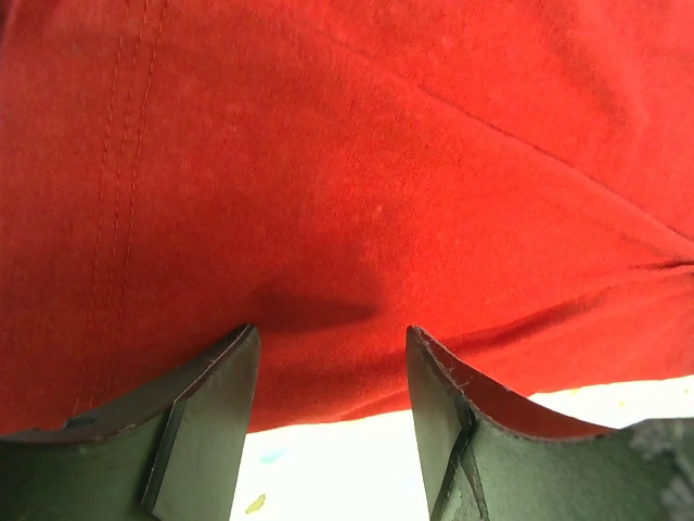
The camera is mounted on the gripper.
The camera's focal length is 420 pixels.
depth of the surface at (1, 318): 11 cm
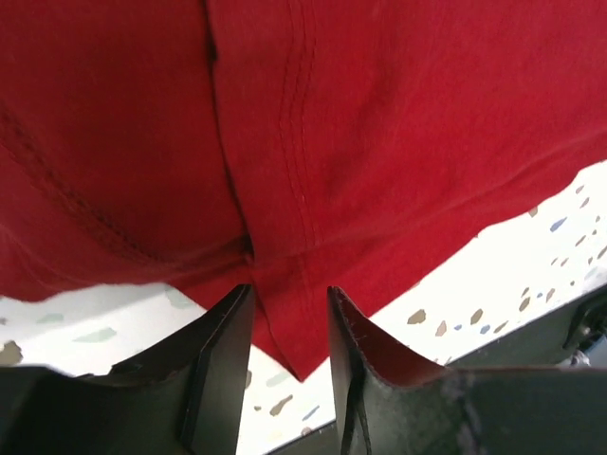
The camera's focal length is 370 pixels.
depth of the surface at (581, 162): 23 cm
